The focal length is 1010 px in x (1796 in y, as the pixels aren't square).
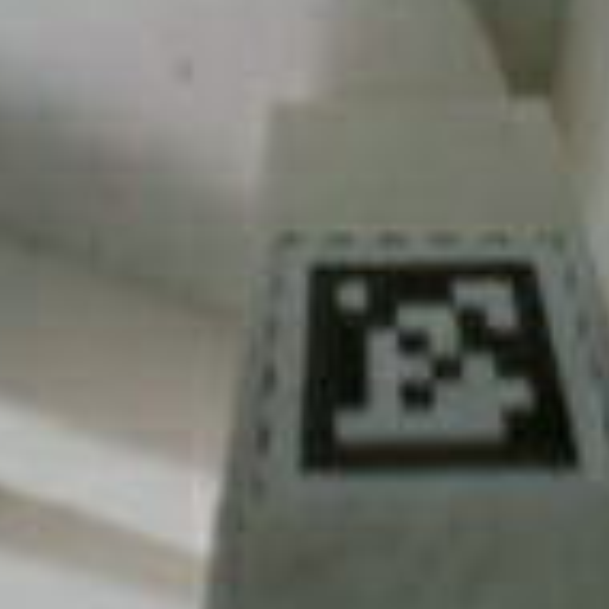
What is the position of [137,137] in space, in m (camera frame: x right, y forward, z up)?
(-0.023, 0.143, 0.013)

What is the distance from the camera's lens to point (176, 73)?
14.1 cm

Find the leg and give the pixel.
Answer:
[432, 407]

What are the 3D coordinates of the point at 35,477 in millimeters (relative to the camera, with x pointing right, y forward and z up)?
(-33, 128, -12)

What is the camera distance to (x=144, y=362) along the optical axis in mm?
137

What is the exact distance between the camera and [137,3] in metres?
0.139

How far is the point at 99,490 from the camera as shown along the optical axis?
5.05 inches

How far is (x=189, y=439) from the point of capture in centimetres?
13.1

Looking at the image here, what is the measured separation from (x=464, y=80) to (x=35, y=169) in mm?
61

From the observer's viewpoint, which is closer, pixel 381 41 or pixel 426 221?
pixel 426 221

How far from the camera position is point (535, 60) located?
0.456 feet

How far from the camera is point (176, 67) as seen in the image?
0.141m

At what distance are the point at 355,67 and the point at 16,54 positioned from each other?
0.047 meters

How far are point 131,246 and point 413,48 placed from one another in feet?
0.146

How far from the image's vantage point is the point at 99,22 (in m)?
0.140
